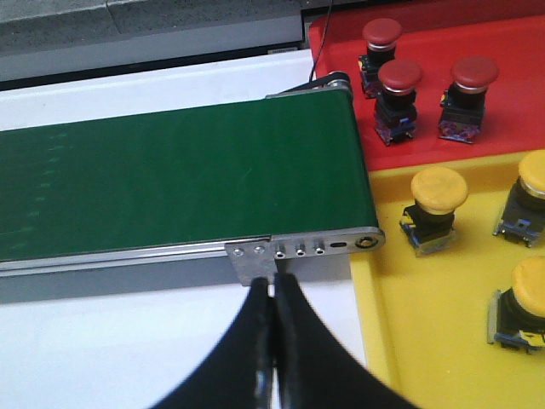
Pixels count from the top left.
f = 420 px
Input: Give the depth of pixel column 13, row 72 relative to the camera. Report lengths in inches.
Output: It's roughly 22.3 in from the lens.
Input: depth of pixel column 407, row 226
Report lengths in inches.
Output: Its depth is about 13.0 in.
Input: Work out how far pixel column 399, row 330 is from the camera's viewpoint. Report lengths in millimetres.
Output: Looks like 315 mm.
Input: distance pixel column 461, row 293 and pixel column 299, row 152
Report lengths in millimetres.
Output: My estimate is 167 mm.
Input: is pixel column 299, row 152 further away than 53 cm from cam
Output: no
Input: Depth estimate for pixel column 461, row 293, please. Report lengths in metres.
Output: I'd estimate 0.325 m.
